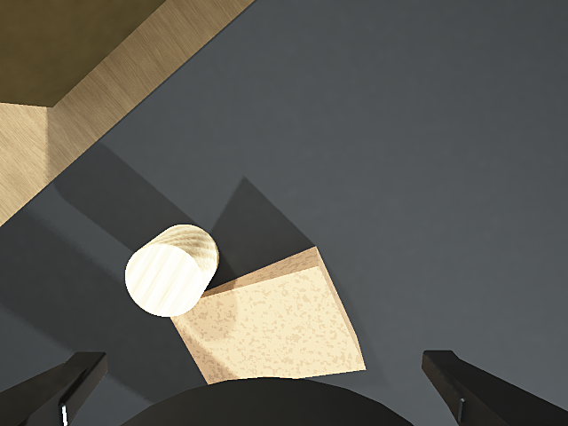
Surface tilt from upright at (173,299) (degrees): 90
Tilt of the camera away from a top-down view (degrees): 13
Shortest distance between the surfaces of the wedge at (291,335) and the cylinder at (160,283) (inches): 0.3
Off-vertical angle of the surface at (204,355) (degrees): 73
